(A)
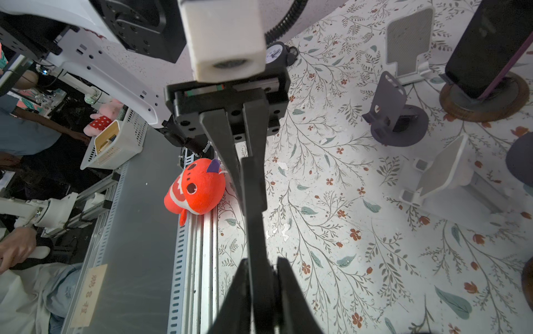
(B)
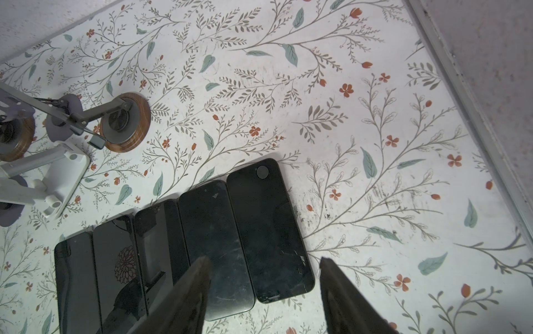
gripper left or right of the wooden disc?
right
